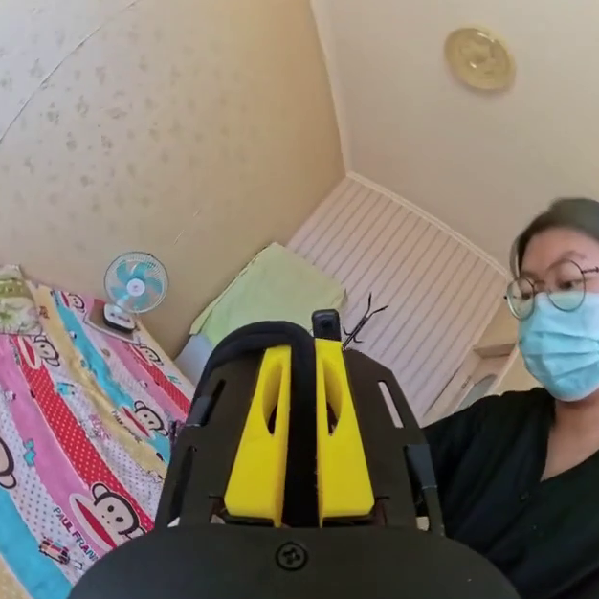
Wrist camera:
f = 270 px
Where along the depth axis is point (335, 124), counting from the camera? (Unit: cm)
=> 227.8 centimetres
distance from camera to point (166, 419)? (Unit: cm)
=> 99.6 centimetres
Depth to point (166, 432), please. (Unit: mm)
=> 923 millimetres
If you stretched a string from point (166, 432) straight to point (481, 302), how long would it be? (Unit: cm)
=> 274.1 centimetres
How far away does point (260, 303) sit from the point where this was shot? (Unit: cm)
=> 239.2 centimetres
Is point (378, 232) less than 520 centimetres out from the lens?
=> yes
